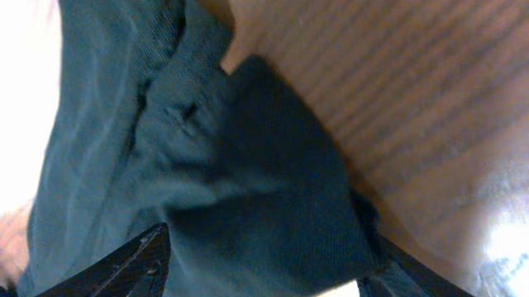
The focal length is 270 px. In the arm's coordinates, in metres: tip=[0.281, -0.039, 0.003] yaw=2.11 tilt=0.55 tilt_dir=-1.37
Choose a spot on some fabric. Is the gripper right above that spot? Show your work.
Fabric: at (192, 147)
Going straight down, the gripper lands at: (273, 232)
Error right in the picture ≈ -0.046 m
Error up in the picture ≈ 0.026 m
Picture right, in the arm's axes = (cos(yaw), sin(yaw)) = (cos(2.11), sin(2.11)) = (-0.513, 0.858)
Picture up, in the arm's axes = (-sin(yaw), cos(yaw)) = (-0.858, -0.513)
Move = error right × picture right + error up × picture up = -0.046 × (-0.513, 0.858) + 0.026 × (-0.858, -0.513) = (0.001, -0.053) m
Target = tip + move = (0.281, -0.039) + (0.001, -0.053) = (0.282, -0.092) m
Length of the move = √(0.001² + (-0.053)²) = 0.053 m
Lined up (within 0.02 m)? 0.053 ≥ 0.02, so no
